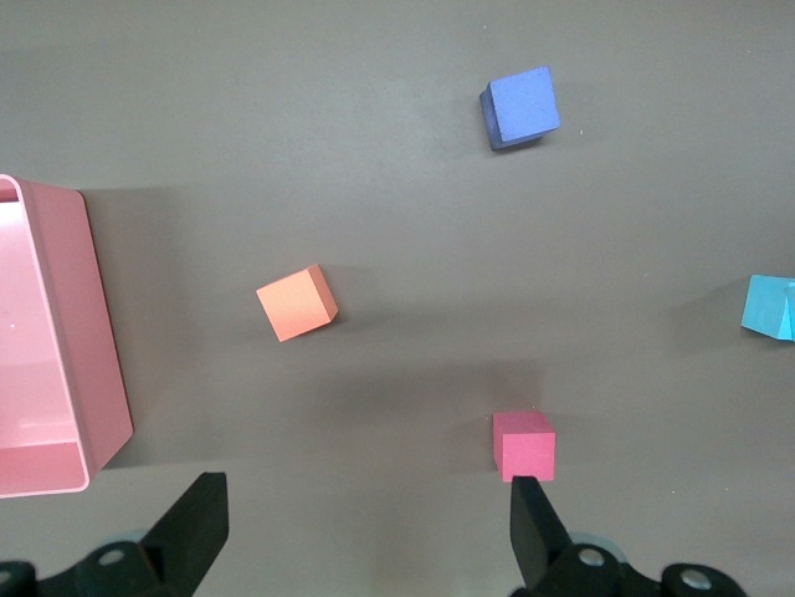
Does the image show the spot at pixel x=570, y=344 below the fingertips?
No.
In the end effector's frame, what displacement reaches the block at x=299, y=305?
In the end effector's own frame, reaching the block at x=299, y=305 takes a move of 9 centimeters to the left, 3 centimeters up and 34 centimeters forward.
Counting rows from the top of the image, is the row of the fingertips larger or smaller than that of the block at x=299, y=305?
The row number is larger for the fingertips.
